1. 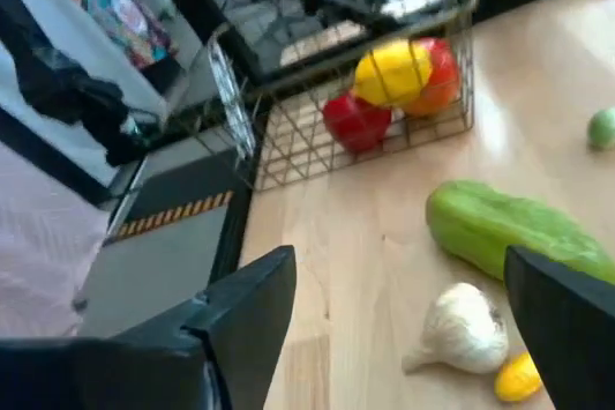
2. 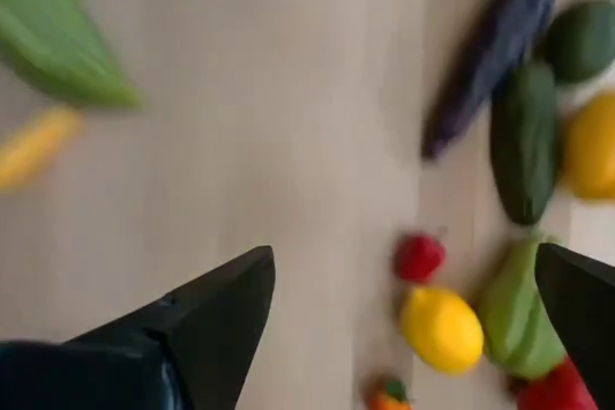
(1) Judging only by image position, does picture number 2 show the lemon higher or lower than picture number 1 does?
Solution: Lower.
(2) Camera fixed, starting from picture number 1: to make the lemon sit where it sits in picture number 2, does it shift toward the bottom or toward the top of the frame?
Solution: Toward the bottom.
